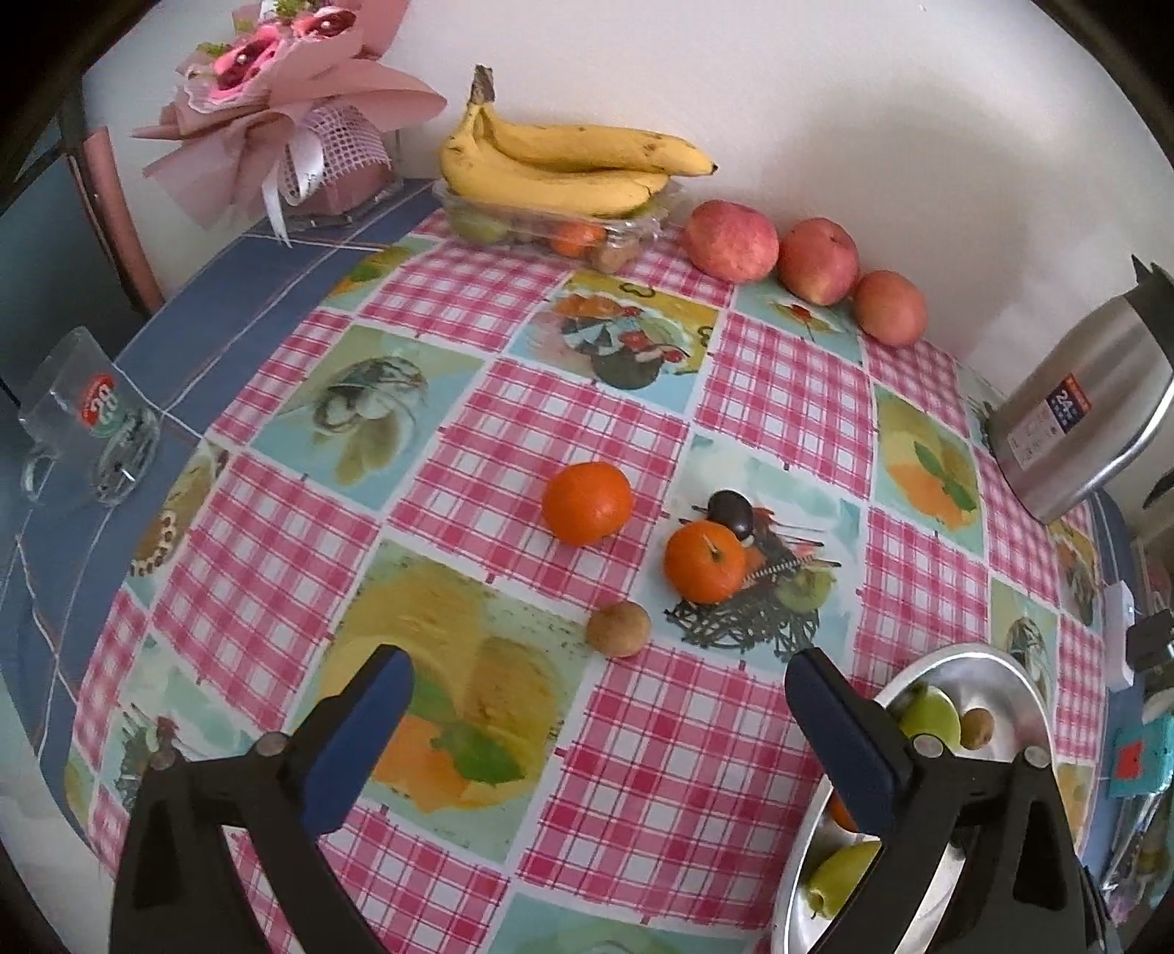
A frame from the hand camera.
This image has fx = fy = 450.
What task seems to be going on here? The gripper seems to be sorting or picking up fruit, perhaps moving it between the table and the metal bowl.
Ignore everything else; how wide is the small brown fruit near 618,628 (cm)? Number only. 2.9
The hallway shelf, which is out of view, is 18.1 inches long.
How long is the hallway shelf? The hallway shelf is 18.1 inches long.
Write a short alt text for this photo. A two-fingered gripper reaches over a table with a patterned tablecloth, fruit, a metal jug and a wrapped bouquet.
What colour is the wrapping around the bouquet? Pink
